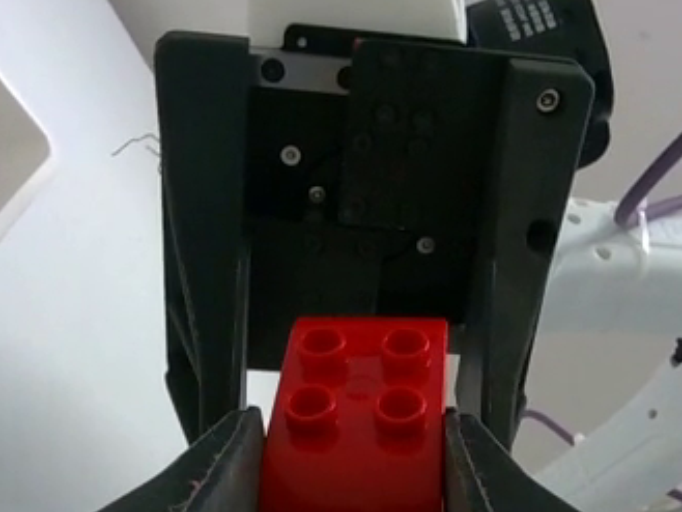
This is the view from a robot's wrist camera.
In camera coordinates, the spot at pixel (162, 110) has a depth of 20 cm.
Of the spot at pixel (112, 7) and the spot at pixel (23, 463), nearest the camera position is the spot at pixel (23, 463).
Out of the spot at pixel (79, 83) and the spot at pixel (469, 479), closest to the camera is the spot at pixel (469, 479).
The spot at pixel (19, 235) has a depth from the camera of 49 cm.
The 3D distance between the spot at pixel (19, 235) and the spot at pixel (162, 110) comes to 32 cm.
